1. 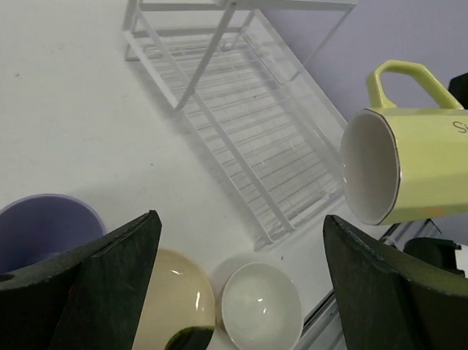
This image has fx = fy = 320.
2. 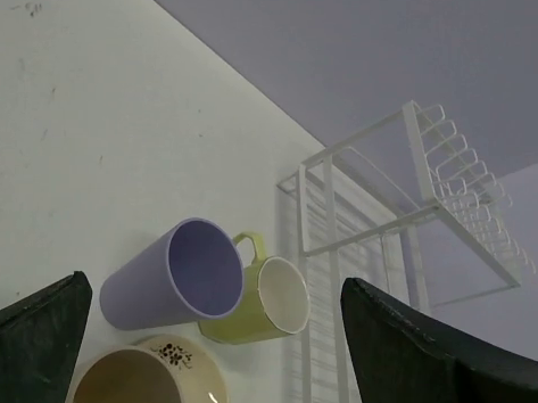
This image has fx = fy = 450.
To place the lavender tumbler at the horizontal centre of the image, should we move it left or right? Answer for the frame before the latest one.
right
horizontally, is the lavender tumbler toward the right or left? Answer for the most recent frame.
left
